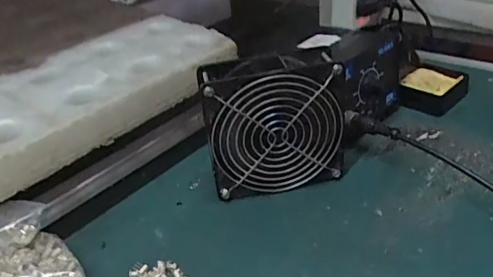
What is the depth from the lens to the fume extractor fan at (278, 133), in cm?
39.9
